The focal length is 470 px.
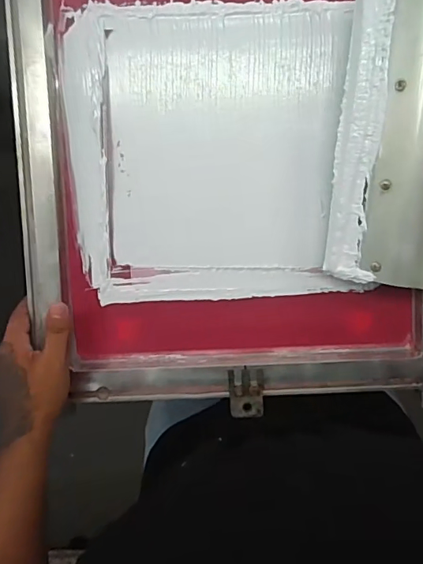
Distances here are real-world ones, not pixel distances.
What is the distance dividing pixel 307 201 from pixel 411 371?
0.749ft

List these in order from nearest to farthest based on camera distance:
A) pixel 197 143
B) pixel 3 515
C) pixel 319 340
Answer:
pixel 3 515 < pixel 197 143 < pixel 319 340

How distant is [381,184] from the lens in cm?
45.4

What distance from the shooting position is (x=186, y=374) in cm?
56.3

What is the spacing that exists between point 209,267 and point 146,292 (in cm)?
8.1

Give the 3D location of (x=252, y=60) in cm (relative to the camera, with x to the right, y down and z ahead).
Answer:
(4.7, -25.0, 49.6)

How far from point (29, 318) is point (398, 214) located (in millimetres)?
415

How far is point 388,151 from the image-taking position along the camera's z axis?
1.456ft

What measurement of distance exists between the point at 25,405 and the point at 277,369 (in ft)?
0.874

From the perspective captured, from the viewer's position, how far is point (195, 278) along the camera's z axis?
0.559 meters

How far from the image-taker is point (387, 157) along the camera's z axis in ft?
1.460

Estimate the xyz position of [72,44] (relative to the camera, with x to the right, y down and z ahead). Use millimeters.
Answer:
(-152, -266, 503)

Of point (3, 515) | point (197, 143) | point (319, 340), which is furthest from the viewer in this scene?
point (319, 340)

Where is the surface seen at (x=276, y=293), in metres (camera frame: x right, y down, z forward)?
(0.079, 0.009, 0.558)

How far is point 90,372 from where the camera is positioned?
0.580 m

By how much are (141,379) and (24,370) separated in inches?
5.02

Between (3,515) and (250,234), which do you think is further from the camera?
(250,234)

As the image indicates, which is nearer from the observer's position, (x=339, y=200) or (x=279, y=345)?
(x=339, y=200)

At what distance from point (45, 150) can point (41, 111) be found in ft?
0.137

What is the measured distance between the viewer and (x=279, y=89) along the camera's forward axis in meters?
0.503

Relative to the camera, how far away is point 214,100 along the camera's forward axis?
20.12 inches

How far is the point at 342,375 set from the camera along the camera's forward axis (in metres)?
0.559

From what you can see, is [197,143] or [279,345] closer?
[197,143]
